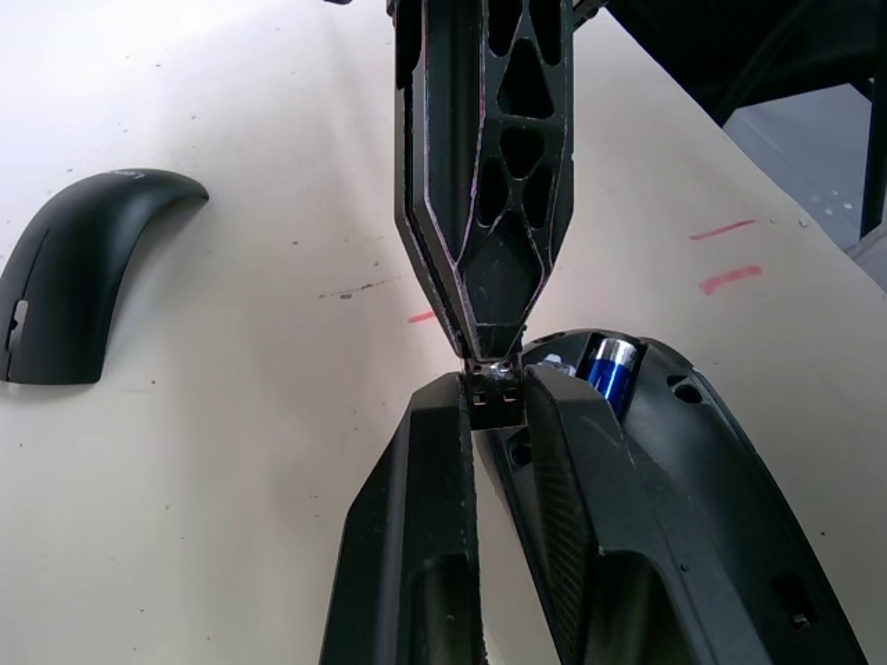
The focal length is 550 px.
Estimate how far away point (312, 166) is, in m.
0.25
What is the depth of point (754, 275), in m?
0.18
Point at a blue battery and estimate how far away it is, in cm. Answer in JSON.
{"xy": [611, 374], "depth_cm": 14.0}
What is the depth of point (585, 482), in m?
0.07
